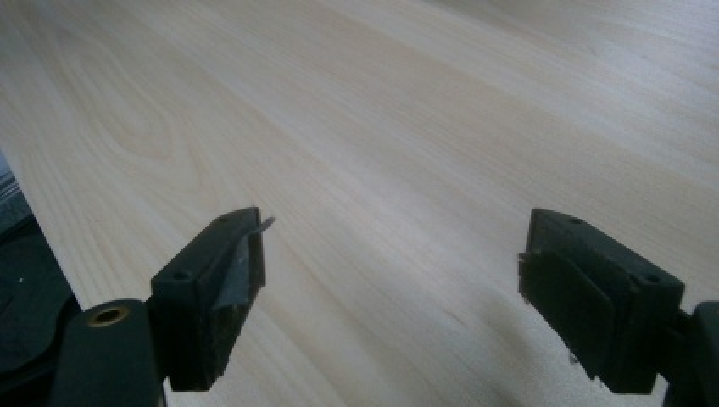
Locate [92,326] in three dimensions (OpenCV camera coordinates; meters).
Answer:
(-0.044, 0.020, 0.061)

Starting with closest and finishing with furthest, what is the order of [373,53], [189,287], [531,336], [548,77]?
[189,287]
[531,336]
[548,77]
[373,53]

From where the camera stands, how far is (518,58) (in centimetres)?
17.8

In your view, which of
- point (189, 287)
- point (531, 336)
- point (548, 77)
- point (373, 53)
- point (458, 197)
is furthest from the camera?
point (373, 53)

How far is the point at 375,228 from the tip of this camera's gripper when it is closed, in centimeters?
3.3

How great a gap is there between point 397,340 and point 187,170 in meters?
0.124

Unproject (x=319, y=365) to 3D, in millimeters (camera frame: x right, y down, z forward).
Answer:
(-13, 55, 123)

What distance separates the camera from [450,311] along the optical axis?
126mm

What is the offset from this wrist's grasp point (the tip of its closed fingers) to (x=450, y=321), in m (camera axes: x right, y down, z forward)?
(0.022, 0.033, 0.012)

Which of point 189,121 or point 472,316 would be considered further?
point 189,121

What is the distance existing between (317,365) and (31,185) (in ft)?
0.579

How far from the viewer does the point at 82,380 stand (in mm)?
50

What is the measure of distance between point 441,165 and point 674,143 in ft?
0.294

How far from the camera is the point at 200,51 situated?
220 millimetres

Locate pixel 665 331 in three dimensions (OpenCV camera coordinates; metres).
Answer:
(0.052, 0.022, 0.062)

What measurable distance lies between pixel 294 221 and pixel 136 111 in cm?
12.3

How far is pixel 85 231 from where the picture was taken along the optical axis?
0.166 meters

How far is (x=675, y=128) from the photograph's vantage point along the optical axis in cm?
14.6

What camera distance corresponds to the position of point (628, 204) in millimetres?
134

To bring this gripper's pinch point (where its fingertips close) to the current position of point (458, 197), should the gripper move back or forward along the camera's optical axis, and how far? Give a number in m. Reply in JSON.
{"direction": "forward", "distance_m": 0.034}

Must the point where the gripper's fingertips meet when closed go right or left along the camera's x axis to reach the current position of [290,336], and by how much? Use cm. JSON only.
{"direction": "left", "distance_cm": 3.3}

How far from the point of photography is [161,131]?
0.626 ft

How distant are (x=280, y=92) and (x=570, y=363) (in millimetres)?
170

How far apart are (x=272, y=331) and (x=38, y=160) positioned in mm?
168

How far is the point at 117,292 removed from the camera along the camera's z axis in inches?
5.85

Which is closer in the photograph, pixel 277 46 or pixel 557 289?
pixel 557 289
